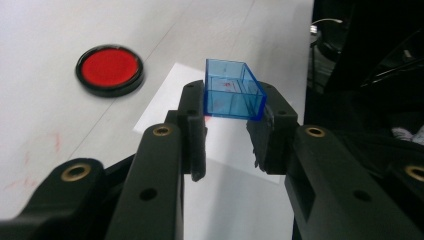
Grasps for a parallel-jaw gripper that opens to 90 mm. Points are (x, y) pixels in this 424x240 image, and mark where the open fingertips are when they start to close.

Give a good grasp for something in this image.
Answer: [[67, 82], [152, 65]]

